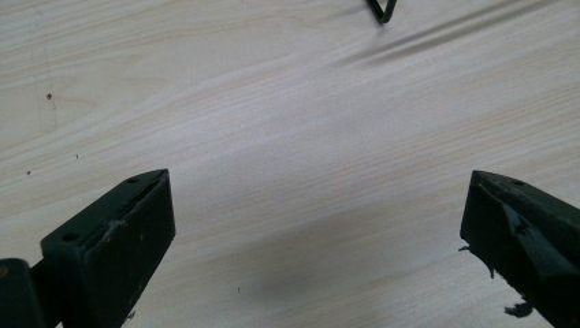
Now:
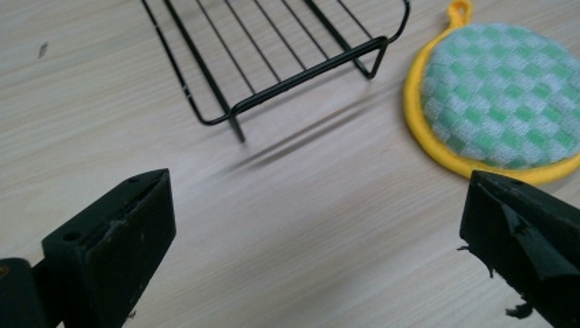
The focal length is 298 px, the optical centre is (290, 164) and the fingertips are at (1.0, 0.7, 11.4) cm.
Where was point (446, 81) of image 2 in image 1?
out of view
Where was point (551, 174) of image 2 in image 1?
out of view
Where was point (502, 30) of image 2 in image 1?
out of view
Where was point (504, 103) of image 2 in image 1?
out of view
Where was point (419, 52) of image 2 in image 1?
out of view
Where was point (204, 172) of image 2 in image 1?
[333, 55]
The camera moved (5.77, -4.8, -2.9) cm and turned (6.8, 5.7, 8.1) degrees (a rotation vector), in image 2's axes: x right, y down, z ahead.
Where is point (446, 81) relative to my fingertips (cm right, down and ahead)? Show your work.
Match in image 1: out of view, so can't triangulate
Estimated depth: about 18.6 cm
Right of the camera: about 9.9 cm
Down from the camera: about -5.2 cm
Offset = (right, down, depth) - fingertips = (9.9, -5.2, 18.6) - (1.0, 0.7, 11.4) = (8.9, -5.9, 7.2) cm
Between the fingers? no
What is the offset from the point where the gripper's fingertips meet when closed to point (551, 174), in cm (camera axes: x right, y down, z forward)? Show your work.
Match in image 1: out of view, so can't triangulate
Estimated depth: about 17.8 cm
Right of the camera: about 15.8 cm
Down from the camera: about 0.6 cm
Offset = (right, down, depth) - fingertips = (15.8, 0.6, 17.8) - (1.0, 0.7, 11.4) = (14.8, -0.1, 6.4) cm
Between the fingers? no
